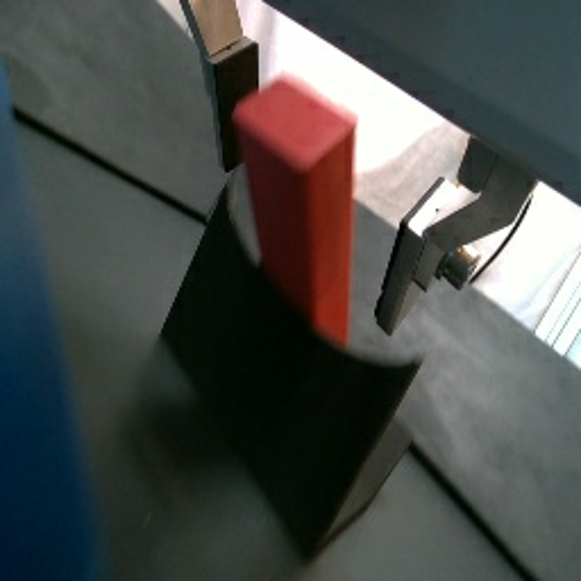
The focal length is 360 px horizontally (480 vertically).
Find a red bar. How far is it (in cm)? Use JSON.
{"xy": [298, 146], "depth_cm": 11.5}
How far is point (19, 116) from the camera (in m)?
0.322
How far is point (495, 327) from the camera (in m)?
0.410
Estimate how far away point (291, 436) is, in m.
0.152
